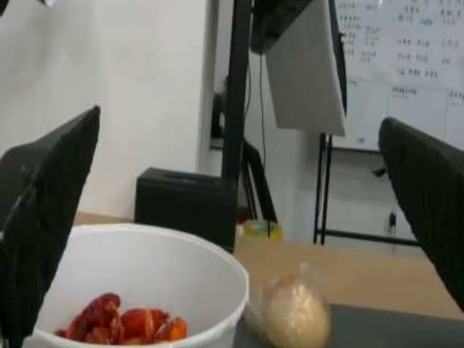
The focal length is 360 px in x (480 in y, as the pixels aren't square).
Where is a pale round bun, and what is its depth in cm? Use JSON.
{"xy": [296, 317], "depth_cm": 43.0}
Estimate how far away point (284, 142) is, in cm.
301.0
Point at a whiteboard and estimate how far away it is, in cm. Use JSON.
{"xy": [449, 62], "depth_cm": 276.0}
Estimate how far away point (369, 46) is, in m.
2.765
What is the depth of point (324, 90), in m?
1.836
